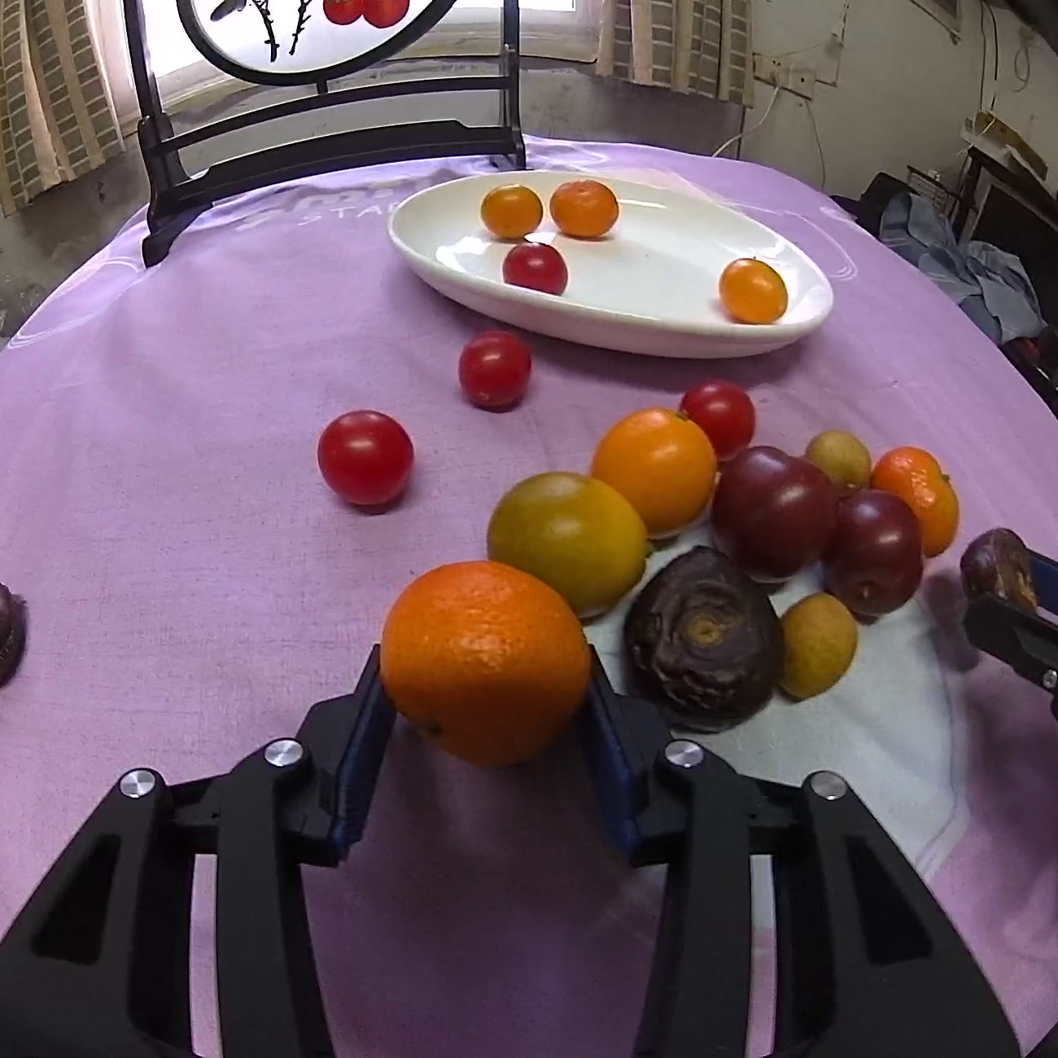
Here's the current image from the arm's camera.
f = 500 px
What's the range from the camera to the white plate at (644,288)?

About 23.8 cm.

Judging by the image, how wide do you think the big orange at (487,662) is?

Looks like 4.3 cm.

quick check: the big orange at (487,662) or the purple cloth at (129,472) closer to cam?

The big orange is in front.

